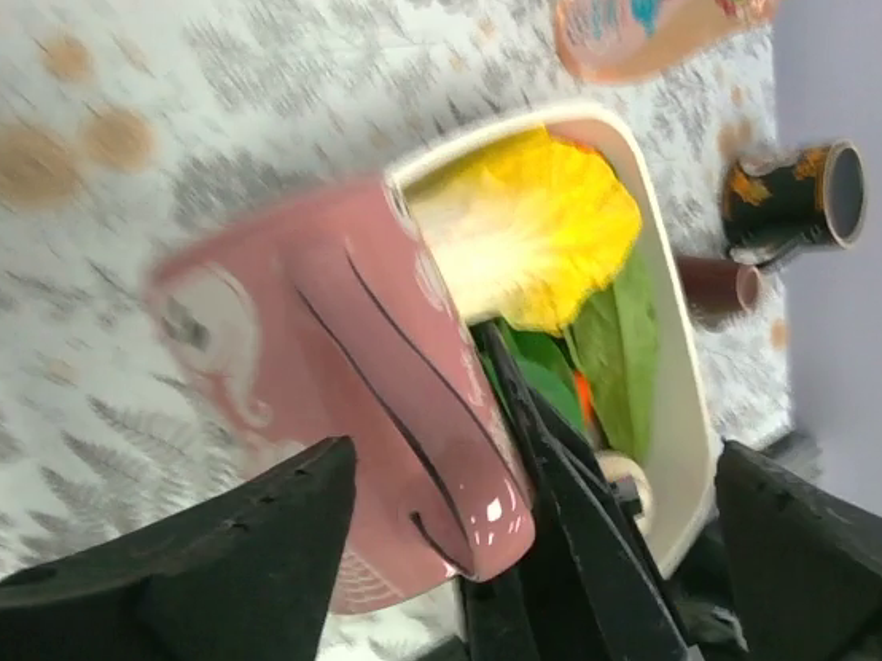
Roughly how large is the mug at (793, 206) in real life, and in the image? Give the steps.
Actual size ≈ 13.7 cm
Endpoints: (723, 216), (864, 197)
Size in the image = sqrt((864 - 723)^2 + (216 - 197)^2) = 142 px
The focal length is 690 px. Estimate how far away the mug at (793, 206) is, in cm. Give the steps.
Depth = focal length * actual size / size in the image = 690 * 13.7 / 142 = 66.6 cm
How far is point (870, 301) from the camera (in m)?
0.825
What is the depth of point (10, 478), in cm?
31.0
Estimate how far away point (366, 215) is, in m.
0.153
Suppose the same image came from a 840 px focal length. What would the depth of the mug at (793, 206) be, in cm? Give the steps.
Depth = focal length * actual size / size in the image = 840 * 13.7 / 142 = 81.0 cm
